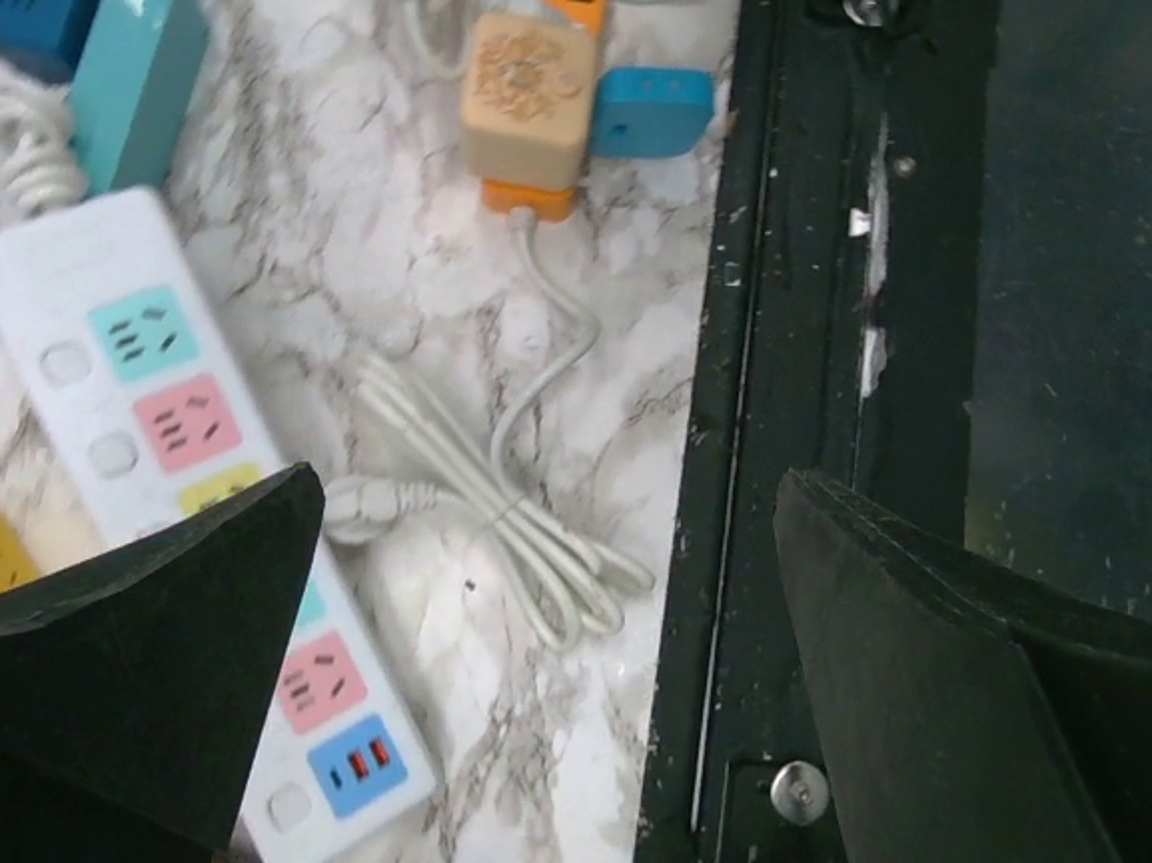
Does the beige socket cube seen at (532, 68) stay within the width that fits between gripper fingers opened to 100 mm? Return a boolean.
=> True
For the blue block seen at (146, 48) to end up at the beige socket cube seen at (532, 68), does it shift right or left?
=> Right.
